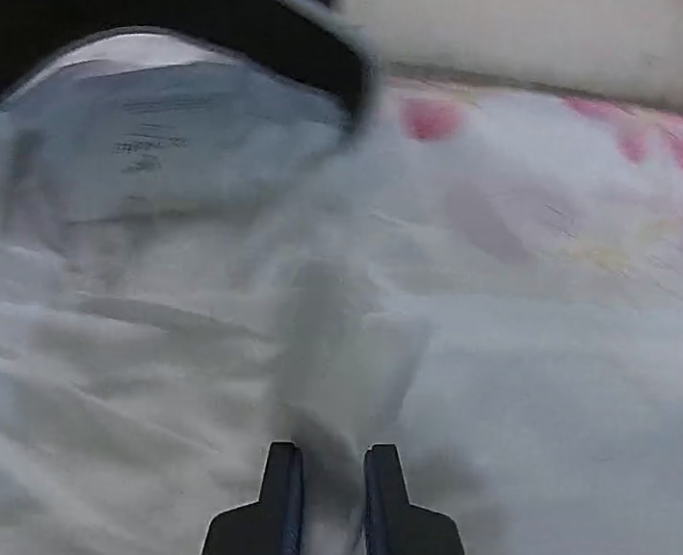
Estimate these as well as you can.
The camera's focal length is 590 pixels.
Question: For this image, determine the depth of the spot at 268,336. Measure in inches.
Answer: 6.5 inches.

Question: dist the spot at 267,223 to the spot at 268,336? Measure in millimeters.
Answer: 57 millimeters.

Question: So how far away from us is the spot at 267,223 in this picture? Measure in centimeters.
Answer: 20.8 centimeters.

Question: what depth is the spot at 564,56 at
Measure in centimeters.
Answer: 166.8 centimeters.

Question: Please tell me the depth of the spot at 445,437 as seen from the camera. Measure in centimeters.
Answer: 15.2 centimeters.

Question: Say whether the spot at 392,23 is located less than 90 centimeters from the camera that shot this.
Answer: No.

